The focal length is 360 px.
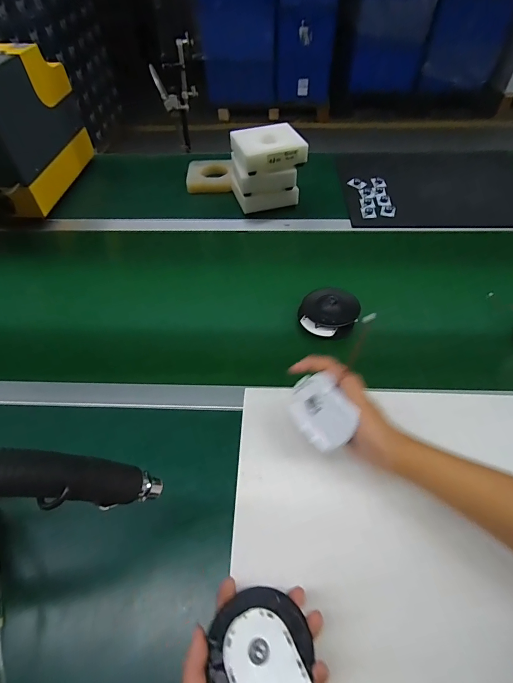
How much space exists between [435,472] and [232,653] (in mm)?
255

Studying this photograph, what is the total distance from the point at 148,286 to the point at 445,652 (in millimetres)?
1101

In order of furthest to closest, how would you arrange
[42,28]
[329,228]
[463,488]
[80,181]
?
[42,28]
[80,181]
[329,228]
[463,488]

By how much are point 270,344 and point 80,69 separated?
2212 mm

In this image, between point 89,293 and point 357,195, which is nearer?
point 357,195

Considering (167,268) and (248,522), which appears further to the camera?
(167,268)

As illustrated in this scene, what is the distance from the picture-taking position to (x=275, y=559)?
0.455 metres

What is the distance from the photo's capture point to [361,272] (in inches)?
34.26

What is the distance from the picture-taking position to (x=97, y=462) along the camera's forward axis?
0.860ft

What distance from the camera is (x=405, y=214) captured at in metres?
0.893

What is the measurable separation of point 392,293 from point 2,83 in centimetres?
90.7

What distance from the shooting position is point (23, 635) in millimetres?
391

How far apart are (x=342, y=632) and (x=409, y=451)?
245mm

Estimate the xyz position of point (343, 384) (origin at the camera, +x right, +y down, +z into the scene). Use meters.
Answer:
(0.095, 0.046, 0.389)

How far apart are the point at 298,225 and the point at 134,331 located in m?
0.698

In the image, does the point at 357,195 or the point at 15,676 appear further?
the point at 357,195

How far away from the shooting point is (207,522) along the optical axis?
1.480ft

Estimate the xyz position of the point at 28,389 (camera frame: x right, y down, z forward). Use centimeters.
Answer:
(-35.7, 7.5, 56.1)

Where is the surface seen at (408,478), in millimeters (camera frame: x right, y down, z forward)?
(162, 147, 381)

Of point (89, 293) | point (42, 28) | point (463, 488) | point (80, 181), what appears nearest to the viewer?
point (463, 488)

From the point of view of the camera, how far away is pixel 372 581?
447 millimetres

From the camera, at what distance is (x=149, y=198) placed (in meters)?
0.953

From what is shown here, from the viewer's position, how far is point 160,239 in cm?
111.8
